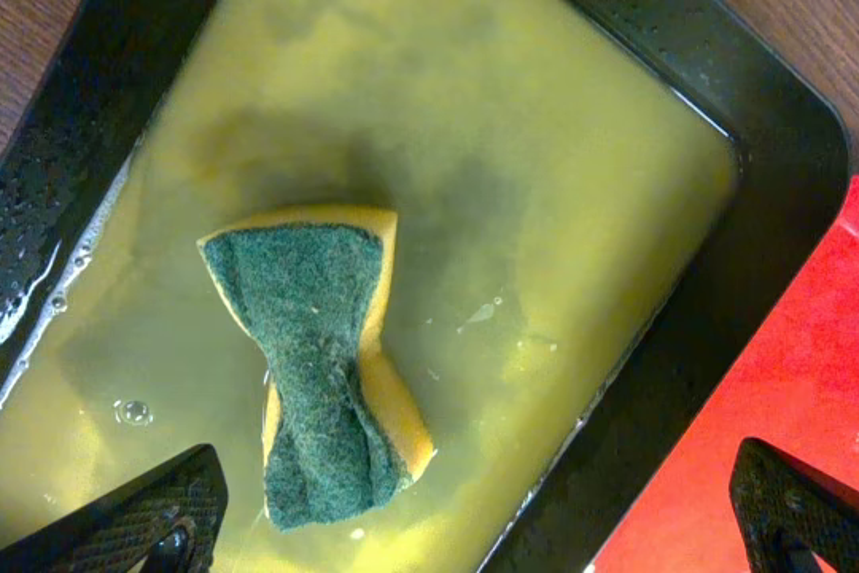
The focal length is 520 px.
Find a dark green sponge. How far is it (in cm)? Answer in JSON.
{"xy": [295, 271], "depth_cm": 13.9}
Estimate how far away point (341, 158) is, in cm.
16.2
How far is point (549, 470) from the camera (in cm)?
20.1
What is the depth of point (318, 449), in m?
0.151
